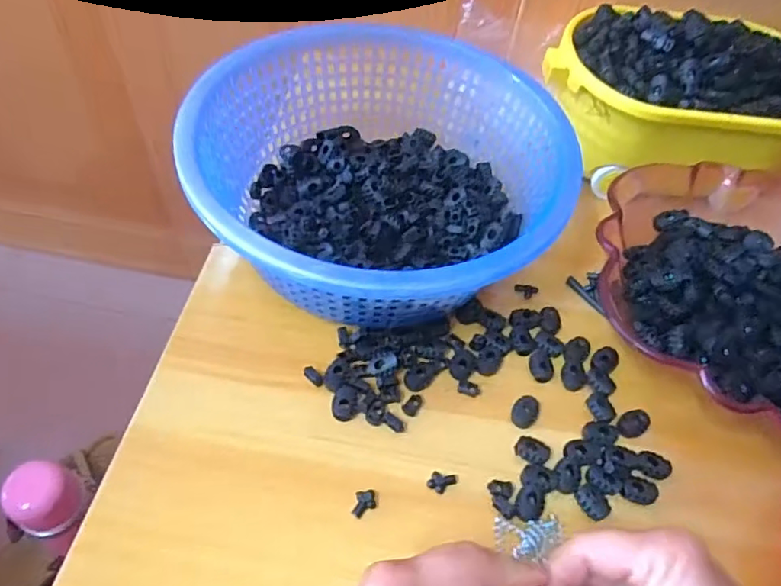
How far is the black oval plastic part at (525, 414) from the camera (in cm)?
39.1
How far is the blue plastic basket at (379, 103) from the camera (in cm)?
44.1
